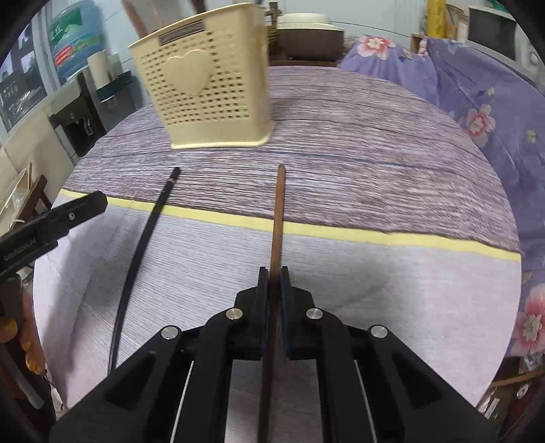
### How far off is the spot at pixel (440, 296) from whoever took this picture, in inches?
About 4.0 in.

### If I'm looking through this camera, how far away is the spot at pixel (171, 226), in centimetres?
About 16.5 cm.

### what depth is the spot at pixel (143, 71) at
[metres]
About 0.151 m.

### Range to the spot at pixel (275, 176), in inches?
About 7.4 in.

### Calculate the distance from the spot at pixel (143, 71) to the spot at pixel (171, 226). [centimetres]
About 17.7 cm.

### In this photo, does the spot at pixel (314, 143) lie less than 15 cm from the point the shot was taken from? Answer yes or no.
No.

